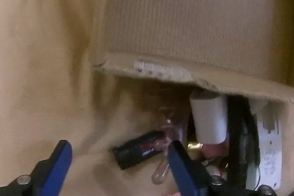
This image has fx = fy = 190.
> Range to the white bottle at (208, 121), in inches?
5.2
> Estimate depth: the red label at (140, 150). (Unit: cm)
14.2
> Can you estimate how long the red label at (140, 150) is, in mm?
45
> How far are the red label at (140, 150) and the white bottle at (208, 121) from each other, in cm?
5.8
